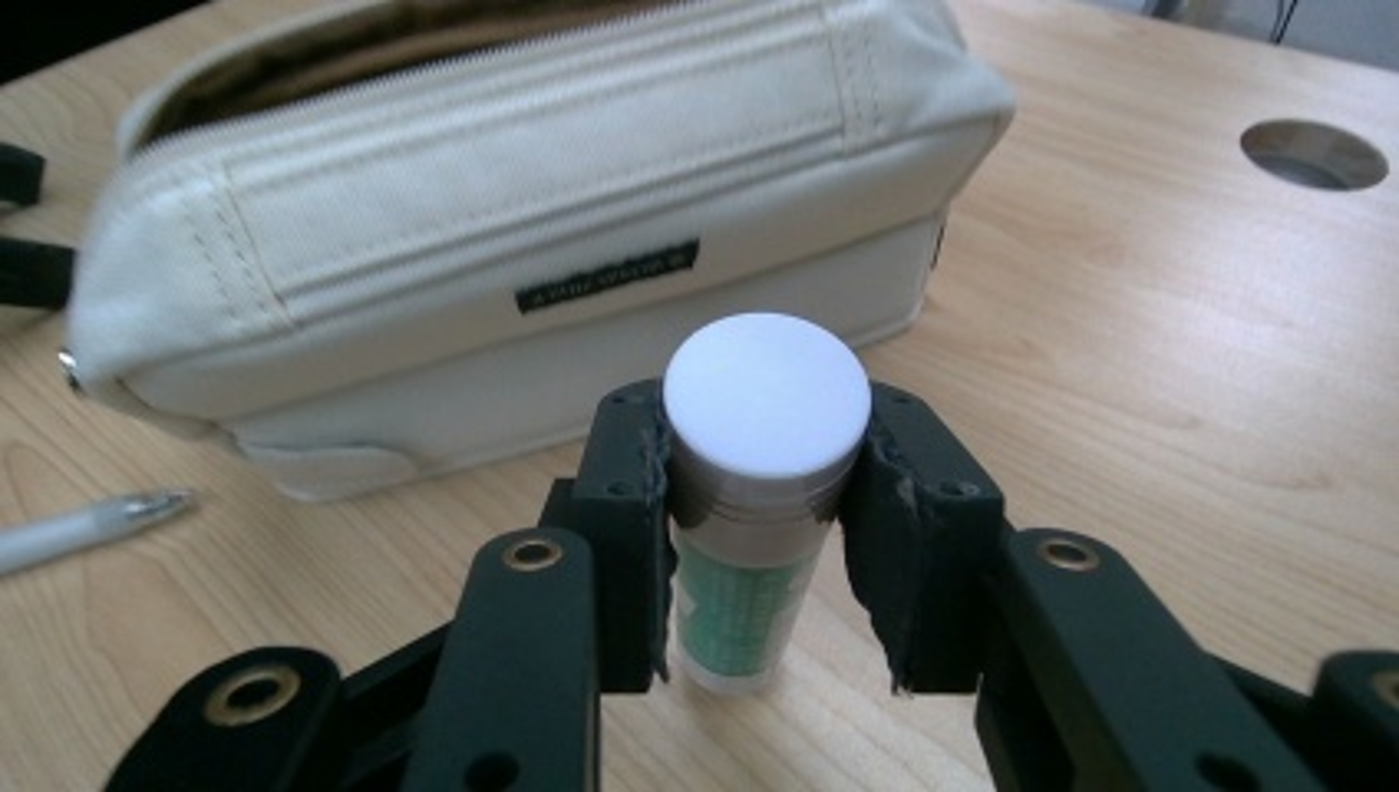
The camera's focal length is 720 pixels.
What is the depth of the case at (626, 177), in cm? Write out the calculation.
Physical span ≈ 19.0 cm
Opposite edges: (68, 321), (1001, 81)
Span in pixels = √((1001 − 68)² + (321 − 81)²) = 963 px
Depth = focal length × physical span ÷ span in pixels = 720 × 19.0 ÷ 963 = 14.2 cm
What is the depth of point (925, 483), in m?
0.08
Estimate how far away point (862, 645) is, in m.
0.17
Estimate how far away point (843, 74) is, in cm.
14.5
